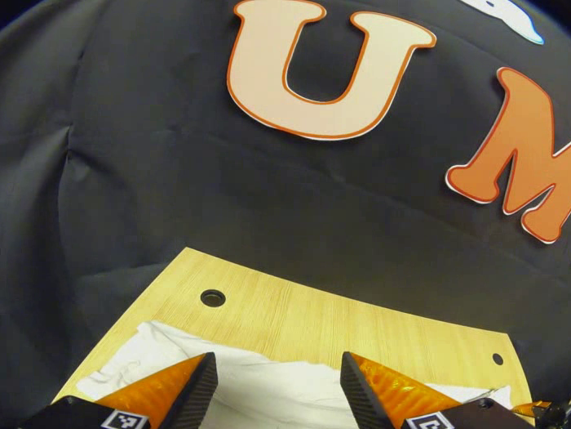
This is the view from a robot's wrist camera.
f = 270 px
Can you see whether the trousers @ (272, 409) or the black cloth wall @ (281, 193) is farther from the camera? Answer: the black cloth wall
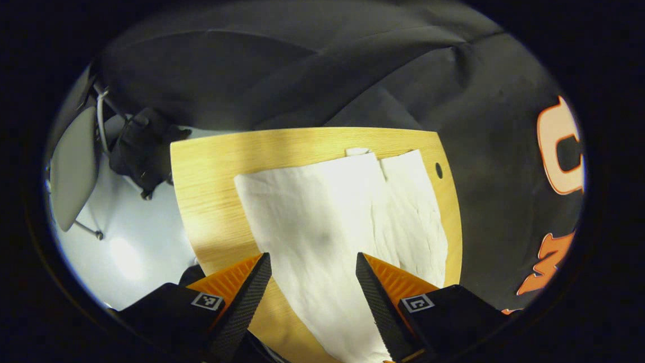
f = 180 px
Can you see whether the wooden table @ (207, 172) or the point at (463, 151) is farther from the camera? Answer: the point at (463, 151)
